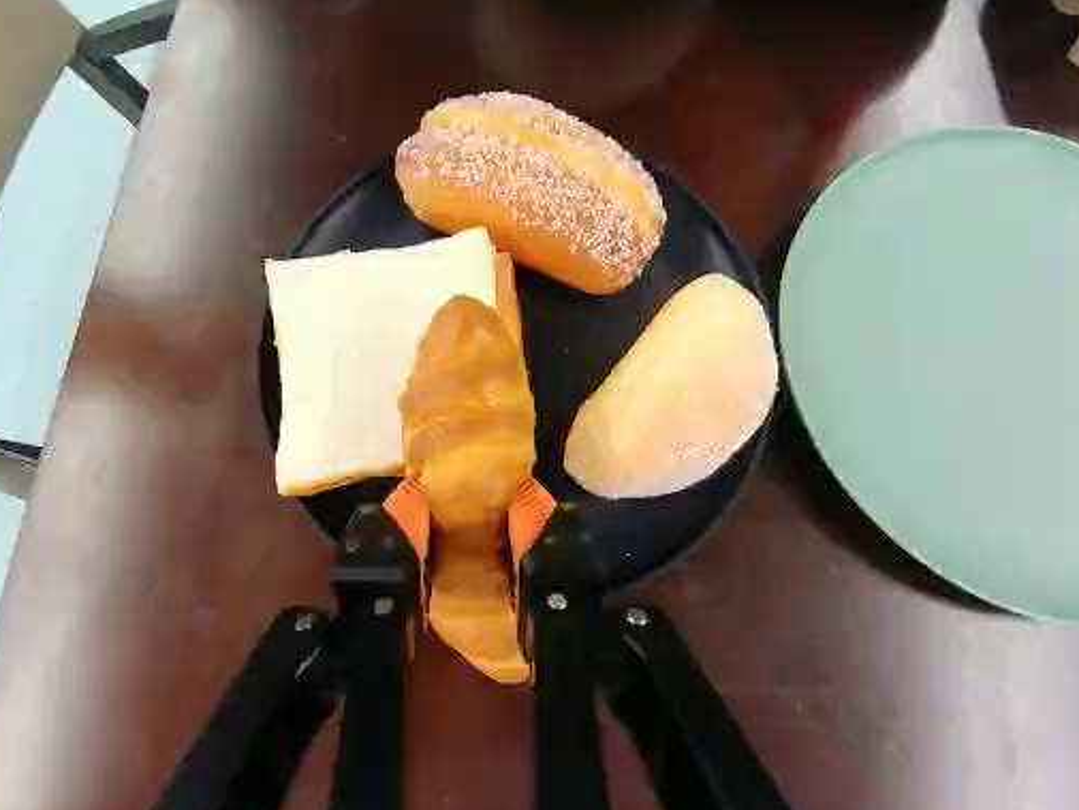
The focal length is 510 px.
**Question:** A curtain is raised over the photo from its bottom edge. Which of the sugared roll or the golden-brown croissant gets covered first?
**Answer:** the golden-brown croissant

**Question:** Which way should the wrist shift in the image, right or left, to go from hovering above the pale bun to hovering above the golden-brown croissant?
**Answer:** left

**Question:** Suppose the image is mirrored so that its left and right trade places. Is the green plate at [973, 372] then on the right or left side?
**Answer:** left

